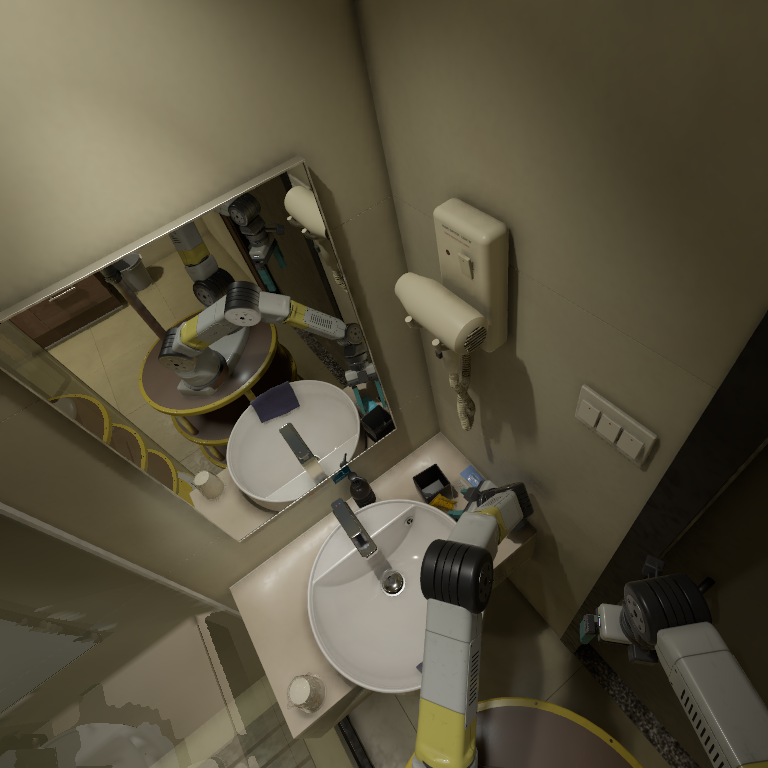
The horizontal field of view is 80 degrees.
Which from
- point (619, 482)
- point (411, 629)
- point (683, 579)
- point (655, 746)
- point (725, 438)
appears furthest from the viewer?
point (655, 746)

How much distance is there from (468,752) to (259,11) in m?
1.085

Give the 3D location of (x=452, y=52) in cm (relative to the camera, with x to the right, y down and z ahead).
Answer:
(7.9, -38.2, 52.8)

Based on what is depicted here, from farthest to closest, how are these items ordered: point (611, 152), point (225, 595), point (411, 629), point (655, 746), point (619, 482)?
1. point (655, 746)
2. point (225, 595)
3. point (411, 629)
4. point (619, 482)
5. point (611, 152)

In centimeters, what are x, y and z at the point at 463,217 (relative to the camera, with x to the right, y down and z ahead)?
(11.1, -23.3, 64.0)

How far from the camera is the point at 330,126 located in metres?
0.707

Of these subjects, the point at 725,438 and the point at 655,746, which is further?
the point at 655,746

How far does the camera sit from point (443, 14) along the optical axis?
1.663 ft

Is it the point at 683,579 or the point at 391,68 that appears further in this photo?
the point at 391,68

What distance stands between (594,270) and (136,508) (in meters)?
0.949

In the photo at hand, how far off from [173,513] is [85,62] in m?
0.835

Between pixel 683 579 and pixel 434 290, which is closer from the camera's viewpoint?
pixel 683 579

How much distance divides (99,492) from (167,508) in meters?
0.161

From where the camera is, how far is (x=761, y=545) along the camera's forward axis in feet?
2.196

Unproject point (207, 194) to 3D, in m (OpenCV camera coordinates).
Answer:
(-0.256, -0.275, 0.664)

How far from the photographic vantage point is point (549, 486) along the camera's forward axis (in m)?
1.017

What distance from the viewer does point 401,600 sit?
1.282m

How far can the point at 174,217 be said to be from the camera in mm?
657

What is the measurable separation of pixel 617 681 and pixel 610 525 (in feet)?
3.955

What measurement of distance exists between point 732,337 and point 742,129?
0.189m

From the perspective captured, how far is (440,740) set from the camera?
70.8 cm

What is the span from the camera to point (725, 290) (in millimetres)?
419

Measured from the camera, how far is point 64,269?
0.617m
